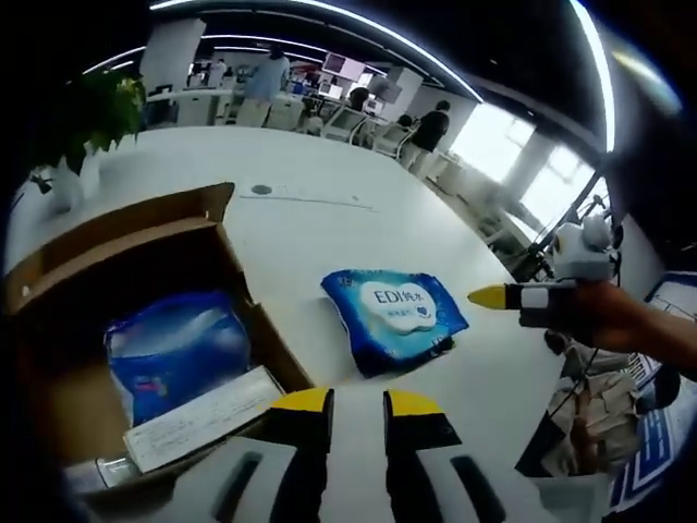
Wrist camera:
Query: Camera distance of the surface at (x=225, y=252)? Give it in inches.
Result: 6.1 in or so.
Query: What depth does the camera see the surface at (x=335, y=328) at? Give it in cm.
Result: The camera is 25.3 cm from the surface at (x=335, y=328).
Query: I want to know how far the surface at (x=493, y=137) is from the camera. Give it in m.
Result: About 3.126 m from the camera.
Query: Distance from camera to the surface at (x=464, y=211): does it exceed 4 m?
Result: Nope.
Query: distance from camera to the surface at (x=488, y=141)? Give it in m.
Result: 3.228 m or so.
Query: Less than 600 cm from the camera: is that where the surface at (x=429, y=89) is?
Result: Yep.
